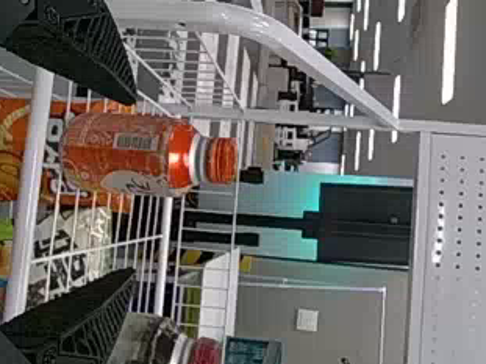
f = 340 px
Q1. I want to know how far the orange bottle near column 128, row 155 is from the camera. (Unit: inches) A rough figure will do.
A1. approx. 10 in

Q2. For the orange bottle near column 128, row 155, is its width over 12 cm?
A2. nope

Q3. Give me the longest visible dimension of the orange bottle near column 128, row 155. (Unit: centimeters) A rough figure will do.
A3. approx. 13 cm

